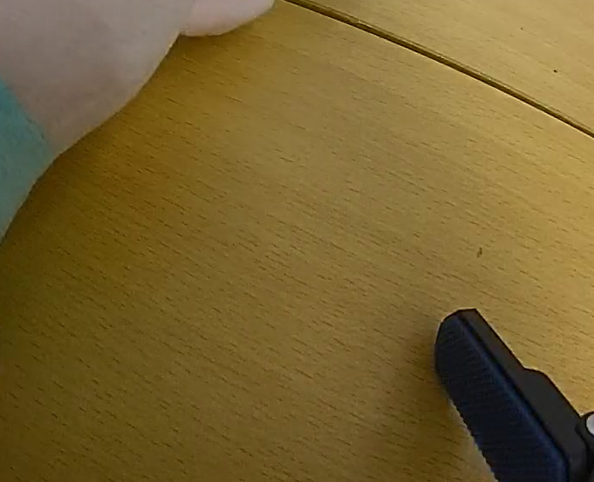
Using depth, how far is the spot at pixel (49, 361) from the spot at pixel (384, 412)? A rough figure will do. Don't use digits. Three inches
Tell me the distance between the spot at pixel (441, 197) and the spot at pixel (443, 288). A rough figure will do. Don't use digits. One inch
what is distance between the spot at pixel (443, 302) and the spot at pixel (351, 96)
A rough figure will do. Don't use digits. Three inches
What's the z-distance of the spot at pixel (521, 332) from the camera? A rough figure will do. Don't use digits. Five inches
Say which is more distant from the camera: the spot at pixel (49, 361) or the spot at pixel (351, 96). The spot at pixel (351, 96)
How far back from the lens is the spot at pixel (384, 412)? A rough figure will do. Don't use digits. Five inches
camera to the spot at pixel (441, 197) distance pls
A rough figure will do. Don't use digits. Six inches
